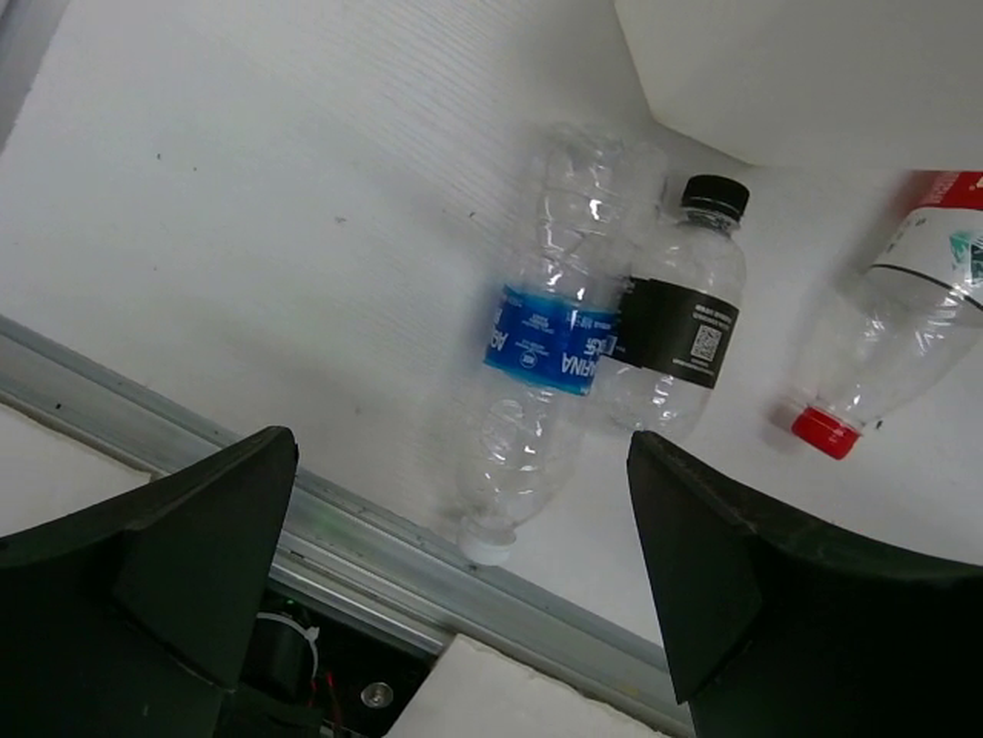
Operator: If a printed copy of the photo were rotated by 180 degrees twice, where would the white QR code be, right or left?
Robot: Right.
Operator: If a robot misplaced the blue-labelled bottle at pixel column 555, row 319 onto the white QR code's location, which direction in the image fixes it, right or left?
Robot: Left.
